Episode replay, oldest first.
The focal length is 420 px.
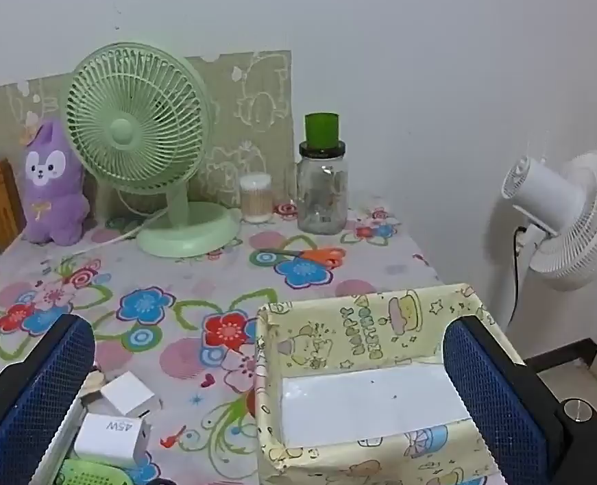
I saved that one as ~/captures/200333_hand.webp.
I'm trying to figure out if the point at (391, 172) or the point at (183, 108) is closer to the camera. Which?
the point at (183, 108)
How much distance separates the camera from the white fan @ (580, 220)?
65.9 centimeters
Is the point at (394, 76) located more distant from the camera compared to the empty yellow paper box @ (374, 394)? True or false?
true
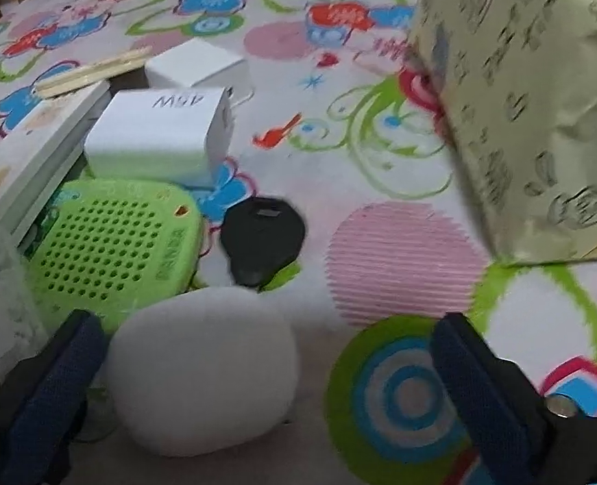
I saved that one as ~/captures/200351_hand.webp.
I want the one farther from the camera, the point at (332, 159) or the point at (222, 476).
the point at (332, 159)
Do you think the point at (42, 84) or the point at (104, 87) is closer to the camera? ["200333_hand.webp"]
the point at (104, 87)
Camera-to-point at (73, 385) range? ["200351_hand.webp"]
8.9 centimeters
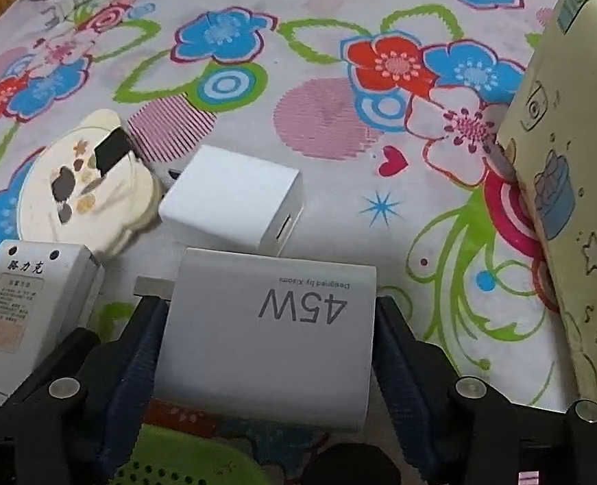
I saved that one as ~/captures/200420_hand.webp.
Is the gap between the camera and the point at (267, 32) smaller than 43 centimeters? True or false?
true
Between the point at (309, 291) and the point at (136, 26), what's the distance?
28.9 centimeters
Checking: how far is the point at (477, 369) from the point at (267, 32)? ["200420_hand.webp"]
24.1 centimeters
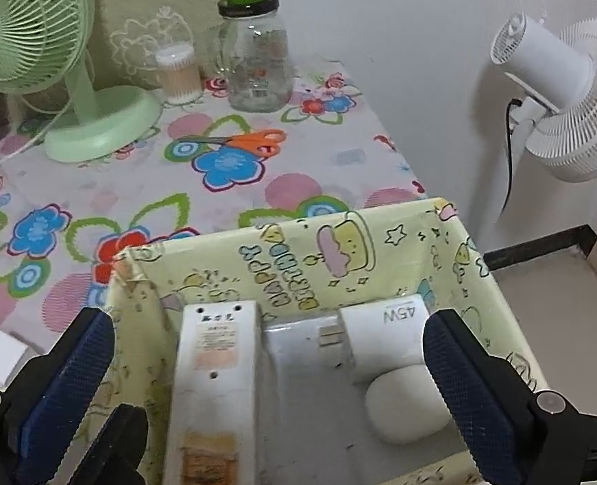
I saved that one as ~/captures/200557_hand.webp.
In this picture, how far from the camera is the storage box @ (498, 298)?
18.7 centimeters
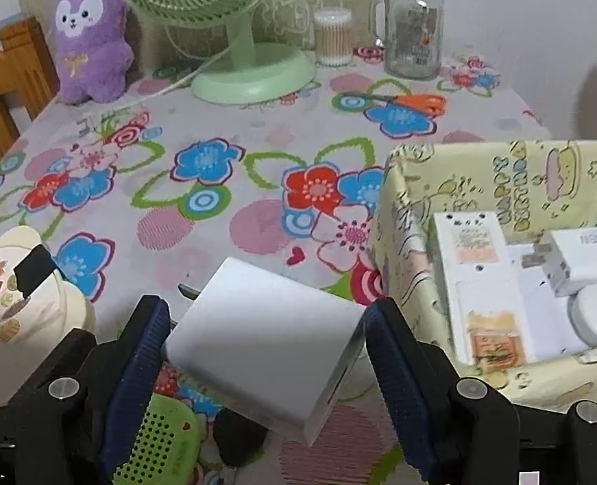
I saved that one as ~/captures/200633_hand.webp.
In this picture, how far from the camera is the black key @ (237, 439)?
22.2 centimeters
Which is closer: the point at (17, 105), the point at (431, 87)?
the point at (431, 87)
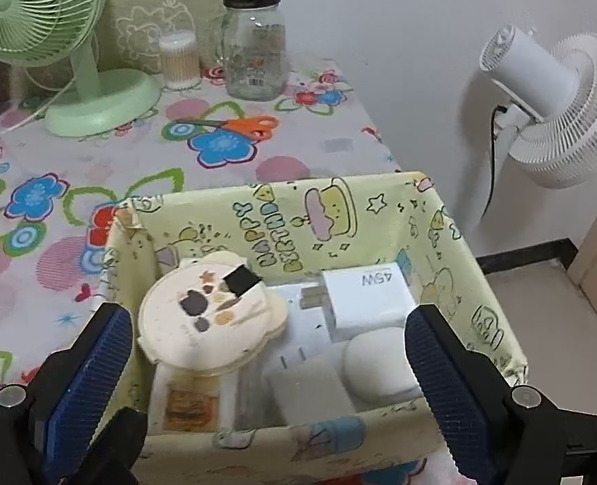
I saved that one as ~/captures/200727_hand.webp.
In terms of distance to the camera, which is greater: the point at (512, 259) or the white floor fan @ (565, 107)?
the point at (512, 259)
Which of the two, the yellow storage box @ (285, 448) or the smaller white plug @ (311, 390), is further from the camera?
the smaller white plug
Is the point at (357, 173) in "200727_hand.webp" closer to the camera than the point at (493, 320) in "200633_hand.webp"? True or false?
false
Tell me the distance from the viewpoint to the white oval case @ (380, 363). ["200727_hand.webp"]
24.5 centimeters
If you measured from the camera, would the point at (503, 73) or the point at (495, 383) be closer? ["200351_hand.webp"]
the point at (495, 383)
